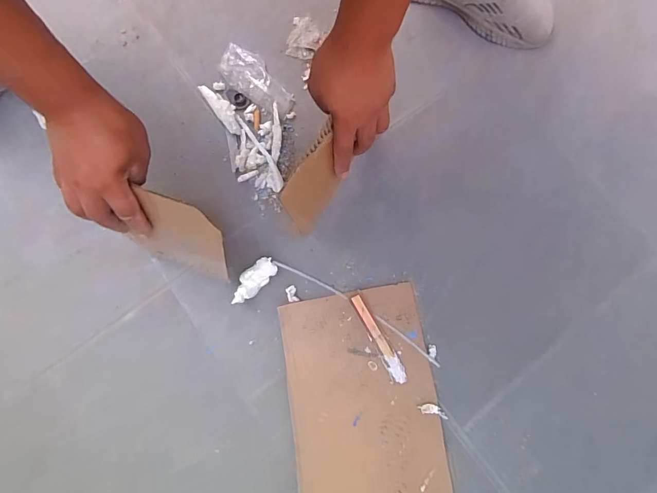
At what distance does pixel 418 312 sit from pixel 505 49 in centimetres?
46.0

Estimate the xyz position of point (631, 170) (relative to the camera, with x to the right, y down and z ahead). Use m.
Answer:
(0.486, -0.122, 0.603)

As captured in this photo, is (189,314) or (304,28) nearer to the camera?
(189,314)

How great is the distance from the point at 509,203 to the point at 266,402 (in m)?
0.46

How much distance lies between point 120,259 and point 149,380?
175 millimetres

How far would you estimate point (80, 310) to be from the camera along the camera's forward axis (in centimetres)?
53.0

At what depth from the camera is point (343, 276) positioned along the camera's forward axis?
1.765 feet

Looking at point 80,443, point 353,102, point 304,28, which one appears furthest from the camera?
point 304,28

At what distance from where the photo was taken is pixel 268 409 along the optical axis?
50.1cm

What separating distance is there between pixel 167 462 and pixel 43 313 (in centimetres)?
27.0

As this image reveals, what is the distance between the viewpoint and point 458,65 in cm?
61.7

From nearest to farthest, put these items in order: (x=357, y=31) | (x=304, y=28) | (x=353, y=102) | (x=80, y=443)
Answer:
(x=357, y=31)
(x=353, y=102)
(x=80, y=443)
(x=304, y=28)

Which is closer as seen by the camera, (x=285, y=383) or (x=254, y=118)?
(x=285, y=383)

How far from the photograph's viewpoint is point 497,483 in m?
0.48

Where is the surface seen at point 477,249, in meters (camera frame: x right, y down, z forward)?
(0.221, 0.005, 0.557)

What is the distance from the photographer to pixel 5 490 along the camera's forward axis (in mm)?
477

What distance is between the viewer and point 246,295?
512mm

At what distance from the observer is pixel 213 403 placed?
20.06 inches

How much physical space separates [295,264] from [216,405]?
0.717 feet

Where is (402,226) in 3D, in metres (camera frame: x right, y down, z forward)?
(0.110, -0.030, 0.560)

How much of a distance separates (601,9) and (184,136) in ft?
2.44

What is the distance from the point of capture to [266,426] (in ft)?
1.63
